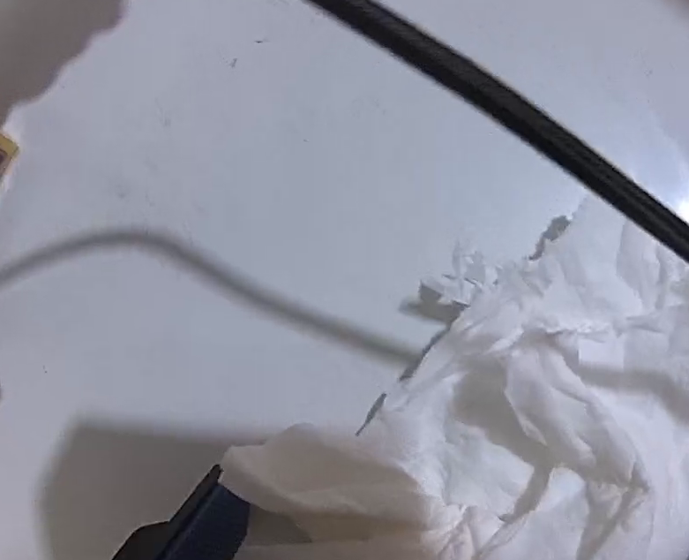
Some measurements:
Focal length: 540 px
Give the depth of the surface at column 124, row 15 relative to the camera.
approx. 15.5 centimetres
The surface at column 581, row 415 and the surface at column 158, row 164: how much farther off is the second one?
approx. 5.1 centimetres
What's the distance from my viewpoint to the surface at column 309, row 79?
approx. 13.7 centimetres
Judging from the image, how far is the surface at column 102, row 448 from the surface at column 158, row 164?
approx. 7.6 centimetres
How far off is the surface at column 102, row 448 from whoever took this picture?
approx. 12.9 centimetres
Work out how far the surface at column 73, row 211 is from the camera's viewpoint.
approx. 14.4 centimetres
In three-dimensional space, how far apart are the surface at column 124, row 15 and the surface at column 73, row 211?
approx. 6.7 centimetres
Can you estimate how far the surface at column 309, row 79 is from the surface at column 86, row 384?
approx. 9.9 centimetres
